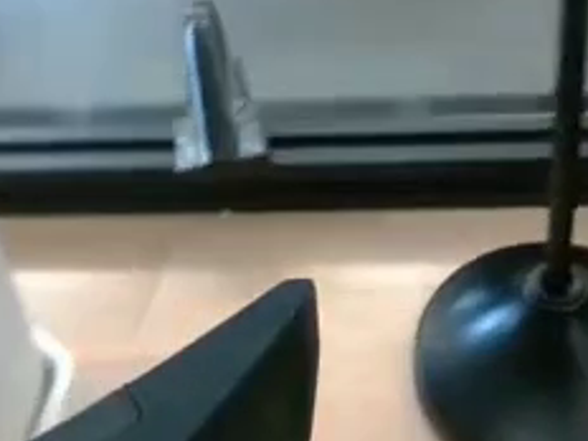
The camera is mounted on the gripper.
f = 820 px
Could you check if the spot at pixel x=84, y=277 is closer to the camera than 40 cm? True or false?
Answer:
True.
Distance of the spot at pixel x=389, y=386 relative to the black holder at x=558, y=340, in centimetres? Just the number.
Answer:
4.5
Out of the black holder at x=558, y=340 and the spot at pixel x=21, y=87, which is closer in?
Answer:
black holder at x=558, y=340
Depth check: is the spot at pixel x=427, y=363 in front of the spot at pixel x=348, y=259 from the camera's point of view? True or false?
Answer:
True.
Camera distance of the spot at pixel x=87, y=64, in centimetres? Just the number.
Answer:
192.8
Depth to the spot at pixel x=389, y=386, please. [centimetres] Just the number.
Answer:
20.6
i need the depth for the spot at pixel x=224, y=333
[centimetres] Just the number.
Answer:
9.1
